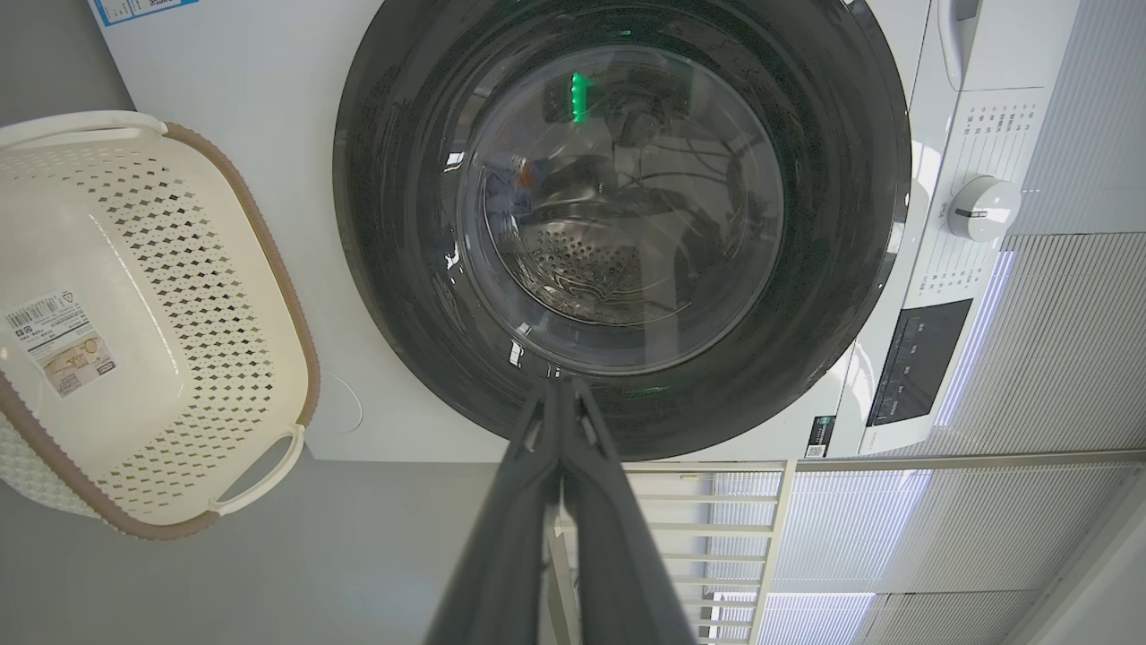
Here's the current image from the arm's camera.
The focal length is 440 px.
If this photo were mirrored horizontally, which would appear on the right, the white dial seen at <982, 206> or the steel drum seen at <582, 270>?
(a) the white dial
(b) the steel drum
b
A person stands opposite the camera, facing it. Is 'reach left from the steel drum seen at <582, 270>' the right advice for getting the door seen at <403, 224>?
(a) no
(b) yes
a
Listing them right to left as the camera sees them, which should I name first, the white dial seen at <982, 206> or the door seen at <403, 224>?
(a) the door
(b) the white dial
b
